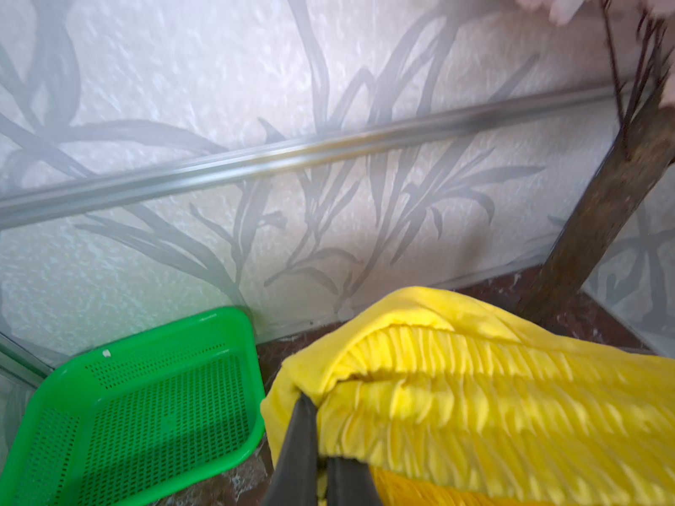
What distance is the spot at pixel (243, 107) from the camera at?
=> Depth: 36.3 cm.
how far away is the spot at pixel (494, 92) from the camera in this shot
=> That's 46.6 cm.
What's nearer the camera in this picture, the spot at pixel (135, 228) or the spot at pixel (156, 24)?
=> Pretty sure it's the spot at pixel (156, 24).
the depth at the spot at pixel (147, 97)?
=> Close to 32.3 cm.
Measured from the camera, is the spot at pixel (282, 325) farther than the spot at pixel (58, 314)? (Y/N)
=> Y
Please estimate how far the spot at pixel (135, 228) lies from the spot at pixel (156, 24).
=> Around 25.6 cm.
